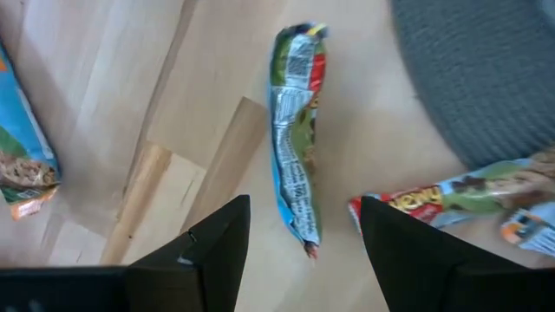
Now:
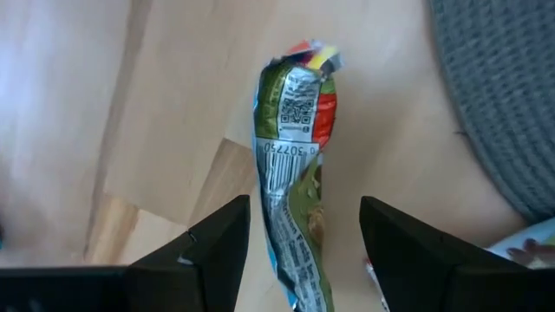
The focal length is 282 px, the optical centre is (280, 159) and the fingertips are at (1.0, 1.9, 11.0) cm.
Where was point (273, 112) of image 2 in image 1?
[282, 65]
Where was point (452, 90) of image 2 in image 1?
[409, 64]
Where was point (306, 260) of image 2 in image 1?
[301, 179]
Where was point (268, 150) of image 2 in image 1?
[278, 93]
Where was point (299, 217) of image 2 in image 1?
[298, 151]
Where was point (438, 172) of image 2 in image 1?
[402, 127]
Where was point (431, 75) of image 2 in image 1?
[394, 53]
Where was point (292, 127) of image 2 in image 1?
[295, 77]
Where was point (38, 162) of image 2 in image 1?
[99, 112]
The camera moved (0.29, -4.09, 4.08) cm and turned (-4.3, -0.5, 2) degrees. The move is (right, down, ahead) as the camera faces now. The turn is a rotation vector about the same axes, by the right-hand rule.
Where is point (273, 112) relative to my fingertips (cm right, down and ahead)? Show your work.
Same point in image 1: (282, 65)
Lens distortion: small
Without the rotation = (282, 65) rotated by (4.3, 0.5, -2) degrees = (281, 41)
Parallax in y = 41 - 112 = -71 px
Pixels from centre = 41 - 159 = -118 px
Depth = (focal length × move down - pixels from centre × move ahead) / parallax = (282 × (-4.09) - (-118) × 4.08) / (-71) = (-1153.38 - (-481.44)) / (-71) = -671.94 / (-71) = 9.5 cm
Right of the camera = (x - centre x) × depth / focal length = (273 - 280) × 9.5 / 282 = -0.2 cm
Down from the camera = (y - centre y) × depth / focal length = (112 - 159) × 9.5 / 282 = -1.6 cm
From the fingertips = (right, down, depth) - fingertips = (-0.2, -1.6, 9.5) - (1.0, 1.9, 11.0) = (-1.2, -3.5, -1.5) cm
Is that point where the fingertips would close? no
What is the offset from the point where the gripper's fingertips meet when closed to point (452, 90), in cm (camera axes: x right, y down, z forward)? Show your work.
Same point in image 1: (409, 64)
Lens distortion: small
Without the rotation = (409, 64) rotated by (4.3, 0.5, -2) degrees = (412, 35)
Parallax in y = 35 - 90 = -55 px
Pixels from centre = 35 - 159 = -124 px
Depth = (focal length × move down - pixels from centre × move ahead) / parallax = (282 × (-4.09) - (-124) × 4.08) / (-55) = (-1153.38 - (-505.92)) / (-55) = -647.46 / (-55) = 11.8 cm
Right of the camera = (x - centre x) × depth / focal length = (452 - 280) × 11.8 / 282 = 7.2 cm
Down from the camera = (y - centre y) × depth / focal length = (90 - 159) × 11.8 / 282 = -2.9 cm
From the fingertips = (right, down, depth) - fingertips = (7.2, -2.9, 11.8) - (1.0, 1.9, 11.0) = (6.2, -4.8, 0.8) cm
Is that point where the fingertips would close? no
